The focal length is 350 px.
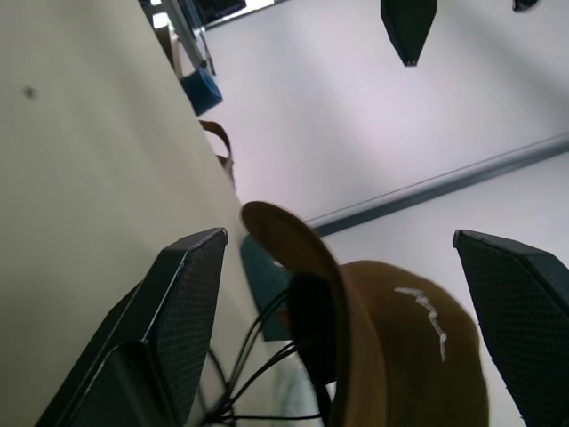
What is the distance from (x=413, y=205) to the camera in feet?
2.970

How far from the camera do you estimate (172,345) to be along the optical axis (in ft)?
0.216

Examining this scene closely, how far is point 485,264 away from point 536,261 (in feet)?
0.055

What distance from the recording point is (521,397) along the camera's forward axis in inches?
2.89

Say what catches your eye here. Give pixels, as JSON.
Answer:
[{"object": "cap", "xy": [400, 357]}]

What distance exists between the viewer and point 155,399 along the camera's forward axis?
6.3 cm

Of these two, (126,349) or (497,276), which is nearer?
(126,349)

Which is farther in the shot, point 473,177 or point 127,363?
point 473,177

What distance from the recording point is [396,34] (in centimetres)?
16.0

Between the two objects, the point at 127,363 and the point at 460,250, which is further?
the point at 460,250

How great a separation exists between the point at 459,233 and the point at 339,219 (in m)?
0.826

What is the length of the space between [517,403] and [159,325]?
7.8cm

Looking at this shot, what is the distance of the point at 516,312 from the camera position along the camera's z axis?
0.246 feet

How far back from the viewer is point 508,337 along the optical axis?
0.254 ft

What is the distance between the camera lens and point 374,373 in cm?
10.7

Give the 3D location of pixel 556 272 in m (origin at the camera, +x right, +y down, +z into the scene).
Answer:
(0.055, 0.012, 0.069)

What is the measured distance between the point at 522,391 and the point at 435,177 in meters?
0.953

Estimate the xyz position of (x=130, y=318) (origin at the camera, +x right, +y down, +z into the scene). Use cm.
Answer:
(-2.6, 1.9, 6.2)
